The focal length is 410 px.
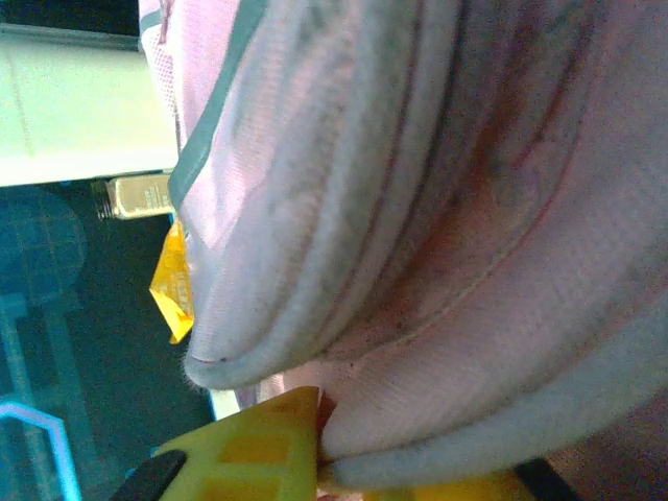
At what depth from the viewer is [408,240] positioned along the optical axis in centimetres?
6.5

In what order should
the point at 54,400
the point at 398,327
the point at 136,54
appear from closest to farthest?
the point at 398,327 → the point at 136,54 → the point at 54,400

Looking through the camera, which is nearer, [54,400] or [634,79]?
[634,79]

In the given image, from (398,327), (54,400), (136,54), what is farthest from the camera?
(54,400)

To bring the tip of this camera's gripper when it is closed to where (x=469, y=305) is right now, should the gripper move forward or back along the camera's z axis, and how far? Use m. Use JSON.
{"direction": "back", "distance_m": 0.033}

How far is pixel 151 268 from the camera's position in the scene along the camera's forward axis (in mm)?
666

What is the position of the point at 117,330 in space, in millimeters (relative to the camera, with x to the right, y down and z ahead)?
(-341, 118, 634)

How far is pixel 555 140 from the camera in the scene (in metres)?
0.06

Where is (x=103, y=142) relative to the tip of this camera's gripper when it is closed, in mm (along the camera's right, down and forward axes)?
(-232, -146, 310)

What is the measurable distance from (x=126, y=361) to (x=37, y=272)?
7.23 inches

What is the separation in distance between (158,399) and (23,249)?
300 mm

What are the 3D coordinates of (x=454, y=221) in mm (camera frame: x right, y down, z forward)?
(18, -5, 63)

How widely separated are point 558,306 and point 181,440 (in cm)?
6.0

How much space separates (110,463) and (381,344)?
2.353 ft

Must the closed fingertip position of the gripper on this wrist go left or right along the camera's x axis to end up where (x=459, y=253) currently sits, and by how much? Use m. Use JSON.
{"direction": "right", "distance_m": 0.018}

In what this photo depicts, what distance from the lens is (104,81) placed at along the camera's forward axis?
395 mm

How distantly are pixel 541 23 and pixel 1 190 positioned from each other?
0.72 metres

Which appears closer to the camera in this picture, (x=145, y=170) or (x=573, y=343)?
(x=573, y=343)

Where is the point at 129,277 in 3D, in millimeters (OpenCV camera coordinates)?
(-328, 36, 648)

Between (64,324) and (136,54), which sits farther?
(64,324)

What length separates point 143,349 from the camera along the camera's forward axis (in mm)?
652

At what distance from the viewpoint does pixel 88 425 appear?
605 mm

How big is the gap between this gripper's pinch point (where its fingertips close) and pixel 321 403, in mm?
17

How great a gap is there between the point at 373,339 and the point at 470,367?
0.065 feet

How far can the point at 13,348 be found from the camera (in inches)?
22.26

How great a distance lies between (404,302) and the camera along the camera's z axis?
2.65 inches

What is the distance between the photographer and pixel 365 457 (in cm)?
6.1
